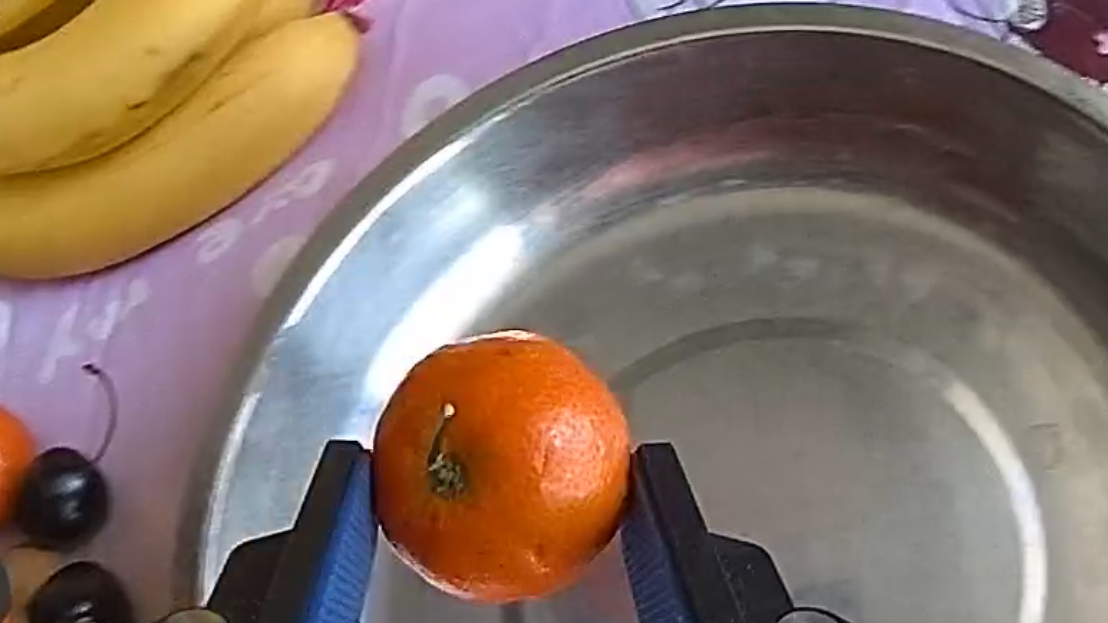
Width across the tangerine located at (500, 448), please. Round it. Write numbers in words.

four centimetres

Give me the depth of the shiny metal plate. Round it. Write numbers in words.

seventeen centimetres

